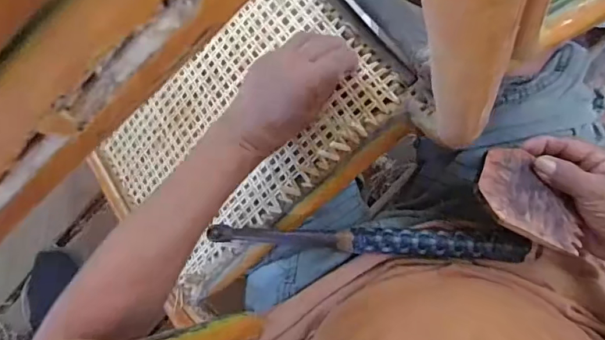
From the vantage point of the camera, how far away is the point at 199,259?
512 mm

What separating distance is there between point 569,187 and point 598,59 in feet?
0.824

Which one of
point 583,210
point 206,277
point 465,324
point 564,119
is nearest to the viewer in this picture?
point 465,324

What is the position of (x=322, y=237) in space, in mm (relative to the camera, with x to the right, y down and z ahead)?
(20, 66, 445)

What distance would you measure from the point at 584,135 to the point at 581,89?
0.045 meters

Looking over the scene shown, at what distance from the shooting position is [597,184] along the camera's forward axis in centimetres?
37.0

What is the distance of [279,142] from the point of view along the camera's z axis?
411mm

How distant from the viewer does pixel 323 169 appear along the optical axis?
1.400 ft

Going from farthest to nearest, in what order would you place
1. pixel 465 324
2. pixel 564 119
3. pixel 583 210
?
pixel 564 119 → pixel 583 210 → pixel 465 324

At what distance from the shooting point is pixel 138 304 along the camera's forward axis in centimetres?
35.4

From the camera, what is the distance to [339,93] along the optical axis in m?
0.435

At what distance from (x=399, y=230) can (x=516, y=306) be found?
4.53 inches

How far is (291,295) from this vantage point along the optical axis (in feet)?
1.488

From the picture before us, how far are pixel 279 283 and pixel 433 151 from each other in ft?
0.725

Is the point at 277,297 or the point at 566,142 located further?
the point at 277,297

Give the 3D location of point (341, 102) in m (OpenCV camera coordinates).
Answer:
(0.037, -0.064, 0.432)

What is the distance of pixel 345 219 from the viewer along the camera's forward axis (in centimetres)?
48.3

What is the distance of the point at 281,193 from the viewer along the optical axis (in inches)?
17.94

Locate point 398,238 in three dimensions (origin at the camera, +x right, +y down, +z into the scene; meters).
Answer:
(0.089, 0.064, 0.422)

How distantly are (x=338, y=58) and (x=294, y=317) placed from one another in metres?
0.254

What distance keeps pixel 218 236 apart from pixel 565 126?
34.4 centimetres

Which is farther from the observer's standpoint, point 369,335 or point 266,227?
point 266,227

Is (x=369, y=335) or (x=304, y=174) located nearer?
(x=369, y=335)
